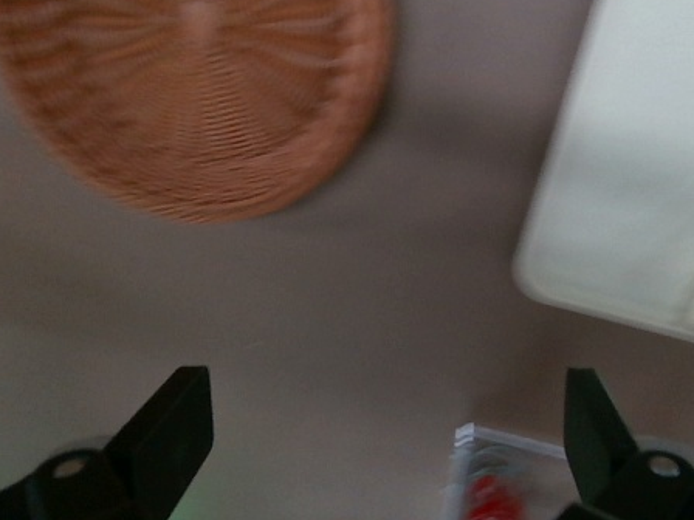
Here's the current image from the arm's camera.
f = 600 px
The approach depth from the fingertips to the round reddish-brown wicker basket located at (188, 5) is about 31.4 cm.
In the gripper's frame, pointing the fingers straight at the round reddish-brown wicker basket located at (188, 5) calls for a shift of 17.4 cm left and 13.6 cm up.
